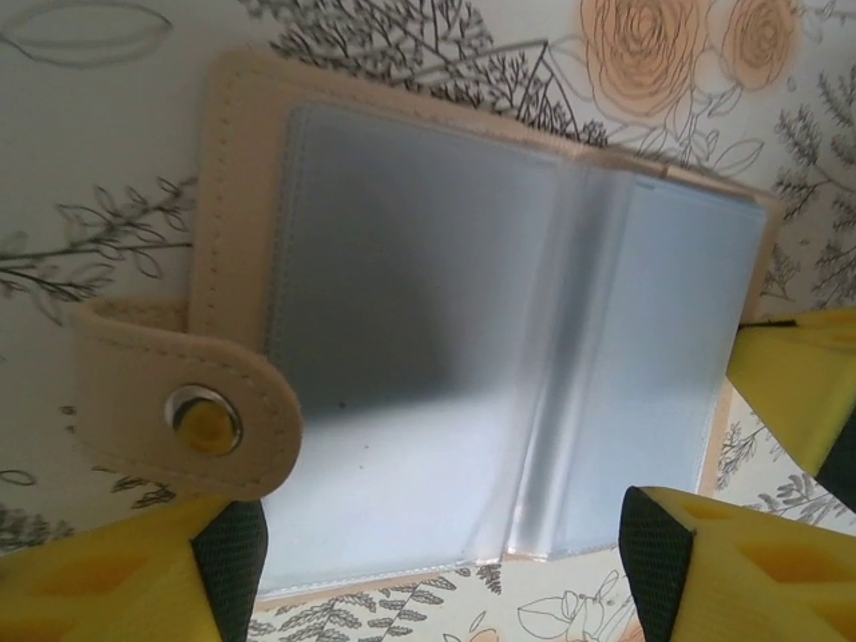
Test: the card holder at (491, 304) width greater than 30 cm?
no

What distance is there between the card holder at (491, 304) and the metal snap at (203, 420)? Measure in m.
It's about 0.064 m.

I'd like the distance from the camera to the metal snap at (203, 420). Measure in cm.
Somewhere near 6.2 cm.

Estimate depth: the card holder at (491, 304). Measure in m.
It's about 0.110 m away.

